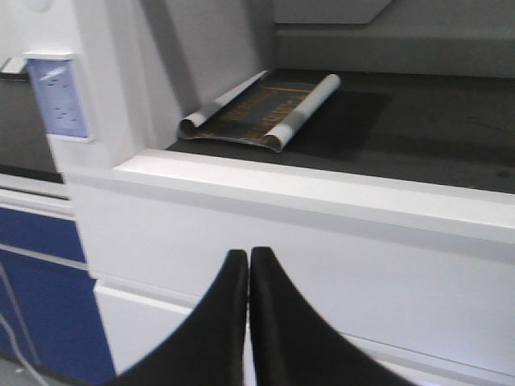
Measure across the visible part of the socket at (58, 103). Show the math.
Physical size ≈ 10.2 cm
Endpoints: (48, 59), (66, 135)
Size in the image = √((66 − 48)² + (135 − 59)²) = 78 px
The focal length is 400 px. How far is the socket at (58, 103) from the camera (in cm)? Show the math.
Depth = focal length × physical size ÷ size in the image = 400 × 10.2 ÷ 78 = 52.3 cm
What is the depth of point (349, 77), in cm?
110.9
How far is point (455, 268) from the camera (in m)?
0.448
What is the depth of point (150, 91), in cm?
58.4
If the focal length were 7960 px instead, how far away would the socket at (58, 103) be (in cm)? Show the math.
Depth = focal length × physical size ÷ size in the image = 7960 × 10.2 ÷ 78 = 1040.9 cm
